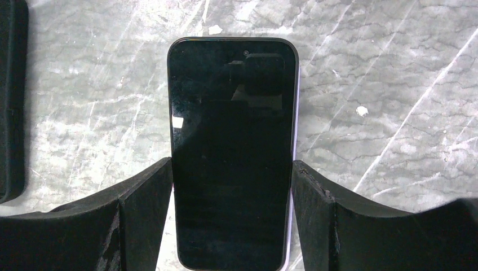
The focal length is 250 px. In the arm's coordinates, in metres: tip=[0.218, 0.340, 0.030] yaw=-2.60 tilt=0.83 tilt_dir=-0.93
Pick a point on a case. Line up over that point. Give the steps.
Case: at (12, 101)
Where the gripper would land: (234, 165)
Gap right in the image ≈ -0.159 m
Gap up in the image ≈ 0.040 m
Image right, in the arm's axes = (cos(yaw), sin(yaw)) = (cos(-2.60), sin(-2.60)) = (-0.857, -0.516)
Image up, in the arm's axes = (-sin(yaw), cos(yaw)) = (0.516, -0.857)
Move = gap right · image right + gap up · image up = -0.159 · (-0.857, -0.516) + 0.040 · (0.516, -0.857) = (0.157, 0.048) m
Target = tip + move = (0.218, 0.340) + (0.157, 0.048) = (0.375, 0.388) m
Distance to move = √(0.157² + 0.048²) = 0.164 m
Lined up before moving (within 0.02 m)? 0.164 ≥ 0.02, so no
